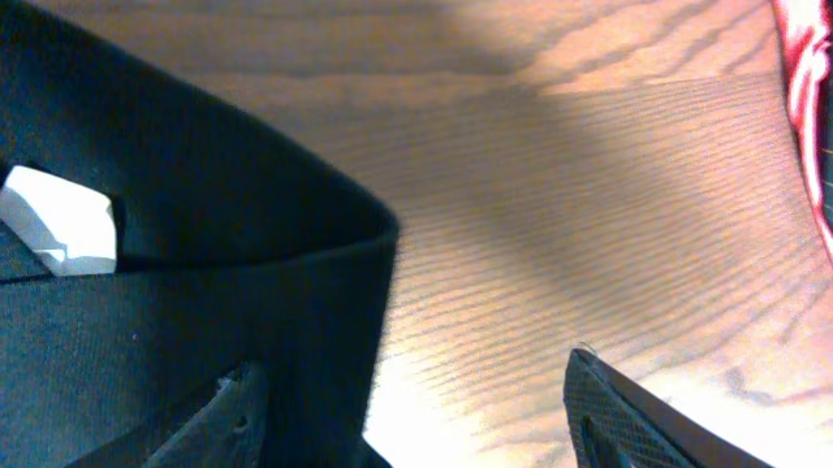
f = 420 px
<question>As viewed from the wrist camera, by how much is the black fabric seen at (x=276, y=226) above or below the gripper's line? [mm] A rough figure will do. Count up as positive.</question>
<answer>13</answer>
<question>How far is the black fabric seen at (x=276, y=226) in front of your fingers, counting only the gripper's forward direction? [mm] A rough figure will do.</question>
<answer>60</answer>
